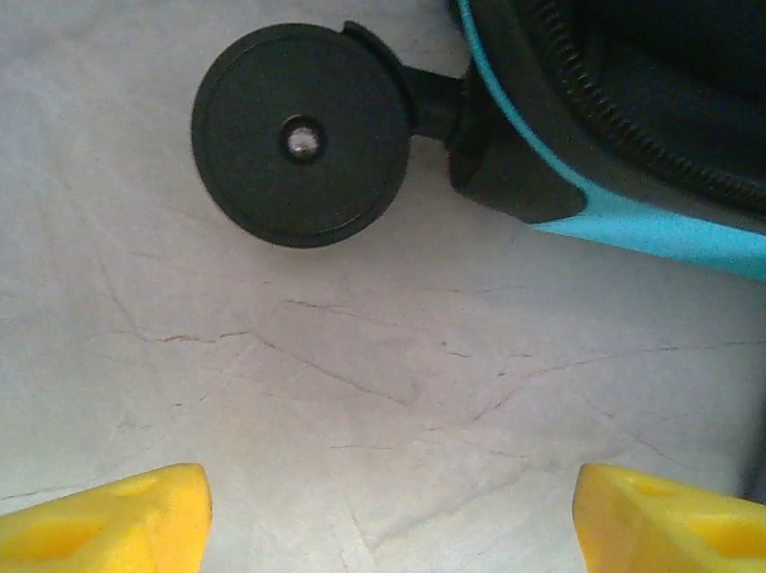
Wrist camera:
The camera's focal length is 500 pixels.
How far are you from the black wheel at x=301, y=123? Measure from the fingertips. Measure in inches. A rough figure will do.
4 inches
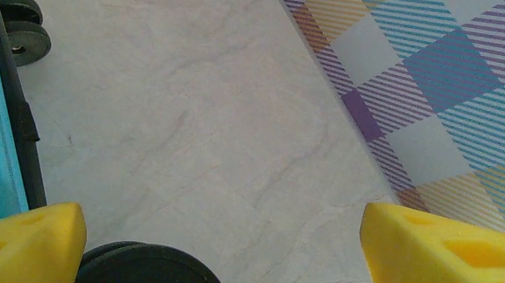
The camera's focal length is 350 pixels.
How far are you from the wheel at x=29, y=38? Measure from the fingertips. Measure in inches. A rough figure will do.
11 inches
